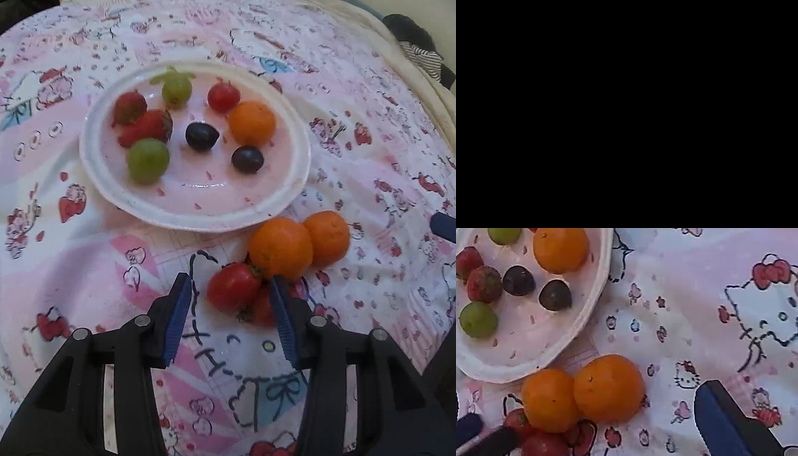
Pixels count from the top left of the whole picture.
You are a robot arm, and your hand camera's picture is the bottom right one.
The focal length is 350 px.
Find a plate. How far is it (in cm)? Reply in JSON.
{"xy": [589, 301], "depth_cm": 23.8}
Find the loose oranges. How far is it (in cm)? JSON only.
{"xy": [584, 392], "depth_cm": 20.3}
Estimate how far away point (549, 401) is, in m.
0.21
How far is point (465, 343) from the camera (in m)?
0.31
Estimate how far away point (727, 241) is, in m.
0.20
